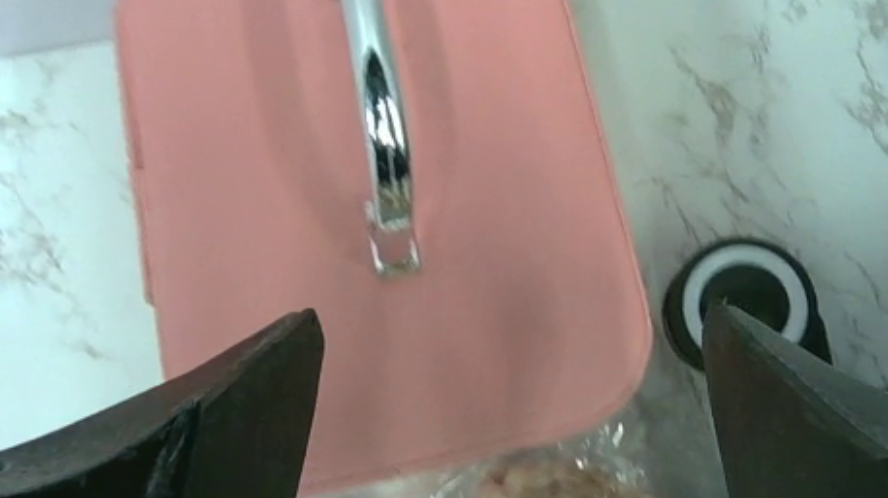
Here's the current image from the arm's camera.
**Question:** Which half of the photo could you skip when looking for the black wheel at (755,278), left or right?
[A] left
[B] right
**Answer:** A

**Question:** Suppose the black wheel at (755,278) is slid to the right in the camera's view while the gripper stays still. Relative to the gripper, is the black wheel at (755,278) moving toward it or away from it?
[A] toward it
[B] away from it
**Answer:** B

